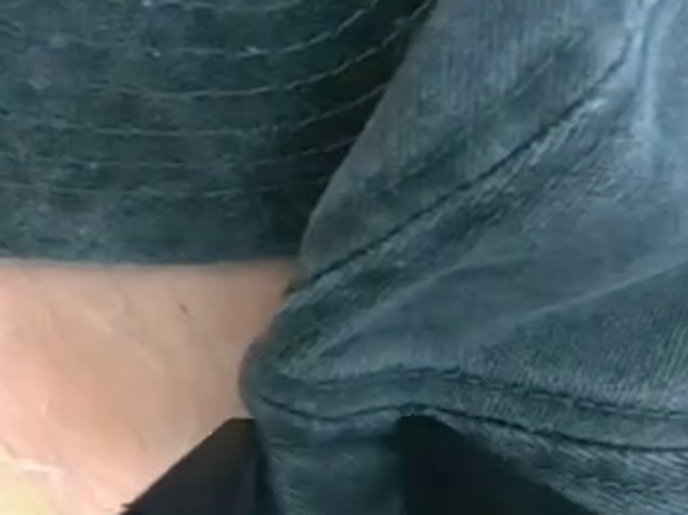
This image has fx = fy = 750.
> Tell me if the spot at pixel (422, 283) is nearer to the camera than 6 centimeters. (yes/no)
no
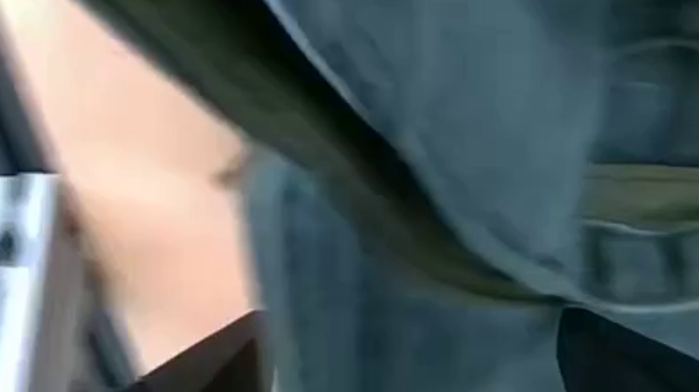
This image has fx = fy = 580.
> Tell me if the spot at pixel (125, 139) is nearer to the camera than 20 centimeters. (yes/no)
yes
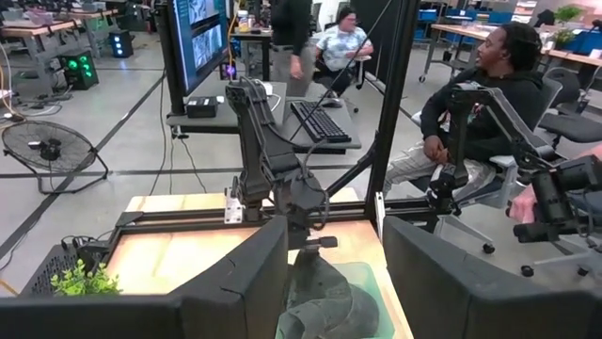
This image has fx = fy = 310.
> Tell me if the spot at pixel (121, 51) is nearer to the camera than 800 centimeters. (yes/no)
yes
